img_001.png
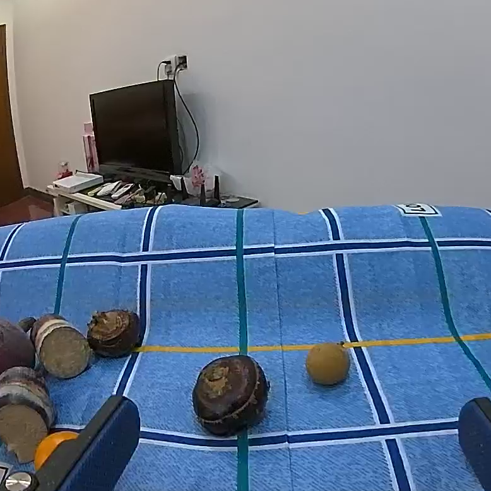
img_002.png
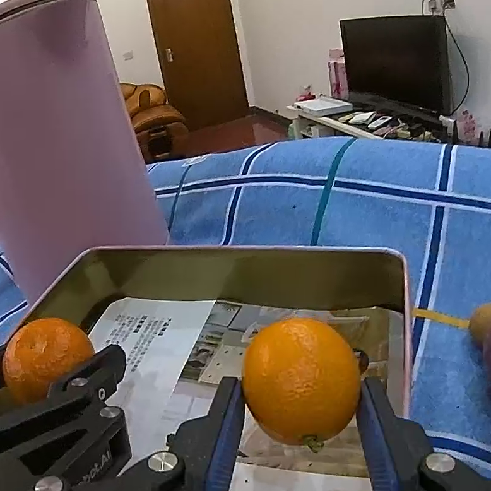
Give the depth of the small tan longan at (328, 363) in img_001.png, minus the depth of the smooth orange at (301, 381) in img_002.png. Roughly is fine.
0.12 metres.
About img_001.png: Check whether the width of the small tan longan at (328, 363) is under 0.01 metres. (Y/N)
N.
